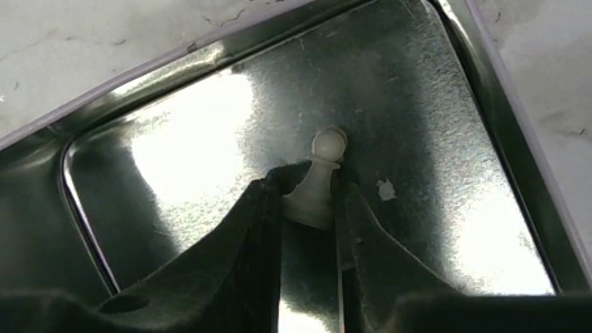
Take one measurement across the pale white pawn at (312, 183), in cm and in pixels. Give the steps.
True size ≈ 2.5 cm
Edge pixels: (306, 225), (321, 130)
Apparent size = √((321 − 306)² + (225 − 130)²) = 96 px
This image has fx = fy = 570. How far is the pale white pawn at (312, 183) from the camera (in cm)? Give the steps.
Depth = focal length × true size ÷ apparent size = 570 × 2.5 ÷ 96 = 14.8 cm
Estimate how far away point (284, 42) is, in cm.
15.1
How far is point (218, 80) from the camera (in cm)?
15.4
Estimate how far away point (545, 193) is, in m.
0.149
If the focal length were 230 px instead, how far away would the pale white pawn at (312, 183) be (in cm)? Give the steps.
Depth = focal length × true size ÷ apparent size = 230 × 2.5 ÷ 96 = 6.0 cm
